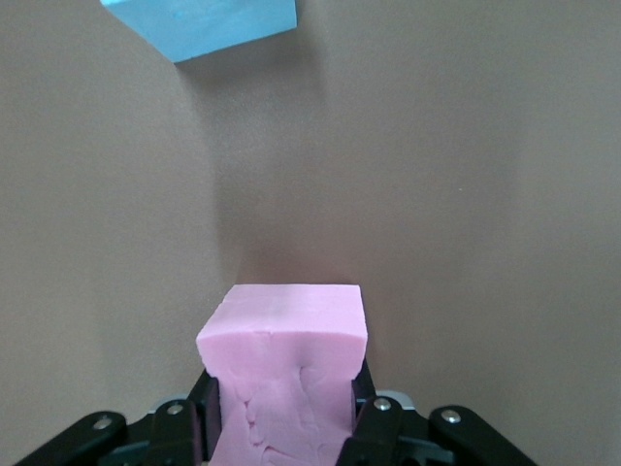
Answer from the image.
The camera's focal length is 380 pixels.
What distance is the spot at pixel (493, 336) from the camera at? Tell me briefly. I'd estimate 19.2cm.
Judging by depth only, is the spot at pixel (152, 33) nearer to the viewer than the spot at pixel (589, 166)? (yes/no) Yes
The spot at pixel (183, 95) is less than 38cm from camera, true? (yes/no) Yes
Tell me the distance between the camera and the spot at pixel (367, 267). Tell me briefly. It's roughly 18.6cm from the lens.
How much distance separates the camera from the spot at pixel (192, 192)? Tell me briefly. Close to 18.0cm.
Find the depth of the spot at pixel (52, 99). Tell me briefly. Somewhere near 17.3cm.
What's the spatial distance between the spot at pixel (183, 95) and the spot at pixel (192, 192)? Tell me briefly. Around 4.5cm, point to point.
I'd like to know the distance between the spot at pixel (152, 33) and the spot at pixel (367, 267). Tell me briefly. That's roughly 13.4cm.
